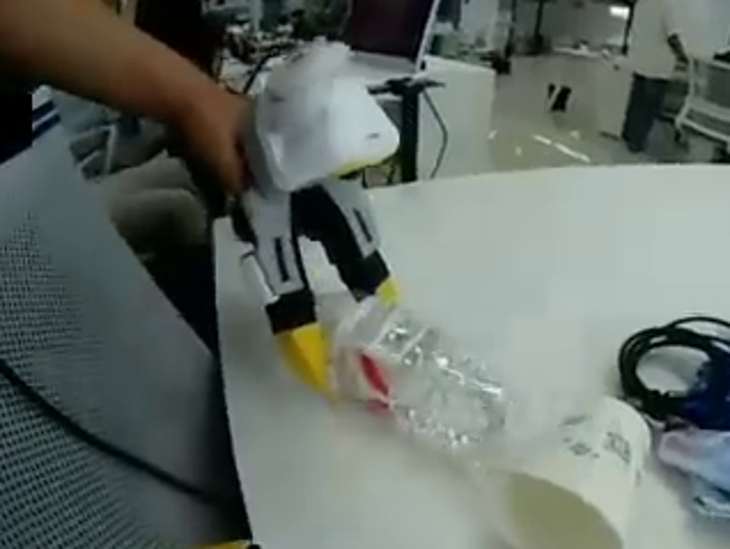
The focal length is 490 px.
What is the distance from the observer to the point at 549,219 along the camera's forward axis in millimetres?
570

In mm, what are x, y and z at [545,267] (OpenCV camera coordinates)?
(180, -9, 466)

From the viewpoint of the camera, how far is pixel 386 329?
0.303 m

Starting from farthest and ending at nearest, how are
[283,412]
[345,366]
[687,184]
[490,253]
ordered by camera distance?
[687,184]
[490,253]
[283,412]
[345,366]

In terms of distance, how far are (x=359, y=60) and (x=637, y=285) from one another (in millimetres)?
676

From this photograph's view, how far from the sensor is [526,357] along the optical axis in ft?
1.148

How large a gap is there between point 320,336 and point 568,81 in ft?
17.149

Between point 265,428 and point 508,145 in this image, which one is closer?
point 265,428

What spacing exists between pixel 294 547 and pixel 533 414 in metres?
0.177

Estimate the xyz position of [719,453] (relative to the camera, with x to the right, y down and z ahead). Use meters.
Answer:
(0.194, 0.099, 0.204)

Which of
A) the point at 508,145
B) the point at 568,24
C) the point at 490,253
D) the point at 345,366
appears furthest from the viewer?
the point at 568,24

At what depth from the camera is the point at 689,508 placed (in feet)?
0.697

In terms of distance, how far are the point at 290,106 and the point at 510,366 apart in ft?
0.781

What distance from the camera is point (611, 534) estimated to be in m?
0.170

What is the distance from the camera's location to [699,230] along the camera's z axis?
539mm

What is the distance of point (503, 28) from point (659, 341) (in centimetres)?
614.0

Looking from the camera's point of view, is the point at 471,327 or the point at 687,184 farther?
the point at 687,184

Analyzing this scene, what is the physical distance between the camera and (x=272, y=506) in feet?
0.849

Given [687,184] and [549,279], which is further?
[687,184]

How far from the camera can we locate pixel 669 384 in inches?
11.82

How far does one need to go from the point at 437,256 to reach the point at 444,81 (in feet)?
5.644

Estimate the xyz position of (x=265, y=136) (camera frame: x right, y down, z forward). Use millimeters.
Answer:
(-58, -75, 258)

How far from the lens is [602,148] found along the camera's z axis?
3612 millimetres
